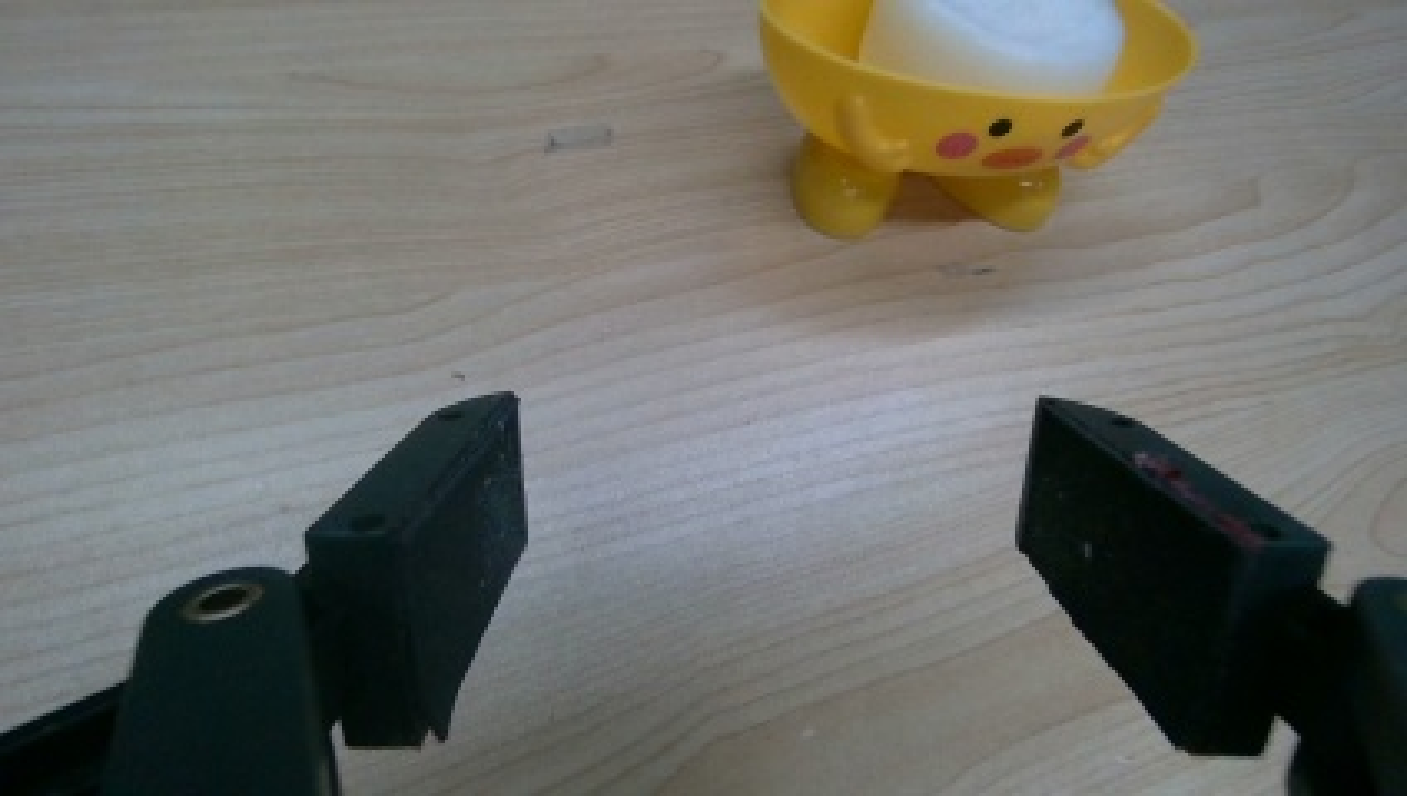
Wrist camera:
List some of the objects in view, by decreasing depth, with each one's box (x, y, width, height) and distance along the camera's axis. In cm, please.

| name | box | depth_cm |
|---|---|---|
| yellow soap dish | [760, 0, 438, 239] | 18.7 |
| white soap bar | [859, 0, 266, 96] | 17.7 |

